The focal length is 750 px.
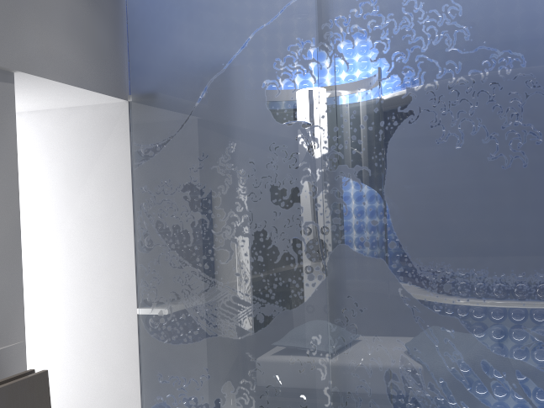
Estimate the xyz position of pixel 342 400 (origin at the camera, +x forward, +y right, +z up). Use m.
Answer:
(3.53, 0.33, -0.93)

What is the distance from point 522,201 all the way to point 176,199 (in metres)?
1.66

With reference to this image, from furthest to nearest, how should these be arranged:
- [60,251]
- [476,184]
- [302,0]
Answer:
[60,251], [302,0], [476,184]

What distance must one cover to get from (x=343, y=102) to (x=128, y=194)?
1.24 metres

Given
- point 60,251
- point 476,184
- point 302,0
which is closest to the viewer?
point 476,184

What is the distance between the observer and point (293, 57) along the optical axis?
11.9 feet

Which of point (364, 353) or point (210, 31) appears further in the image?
point (210, 31)

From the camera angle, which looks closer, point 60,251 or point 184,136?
point 184,136

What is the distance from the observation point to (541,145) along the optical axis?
10.7ft

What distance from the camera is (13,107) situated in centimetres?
299

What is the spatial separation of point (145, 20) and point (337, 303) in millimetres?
1750

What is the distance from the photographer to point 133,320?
392cm

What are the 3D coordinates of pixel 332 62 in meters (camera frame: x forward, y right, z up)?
(3.53, 0.28, 0.66)

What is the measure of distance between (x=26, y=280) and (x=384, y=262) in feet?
6.63

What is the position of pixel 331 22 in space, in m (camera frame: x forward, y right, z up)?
(3.53, 0.28, 0.85)

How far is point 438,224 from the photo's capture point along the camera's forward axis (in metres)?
3.39

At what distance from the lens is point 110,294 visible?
3.96 meters

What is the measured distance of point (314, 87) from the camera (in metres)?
3.59

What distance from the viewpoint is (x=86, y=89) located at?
11.5 ft

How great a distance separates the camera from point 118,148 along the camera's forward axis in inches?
155

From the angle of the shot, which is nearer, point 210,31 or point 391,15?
point 391,15

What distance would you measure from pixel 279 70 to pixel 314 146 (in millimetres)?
414

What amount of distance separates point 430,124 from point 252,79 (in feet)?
2.91
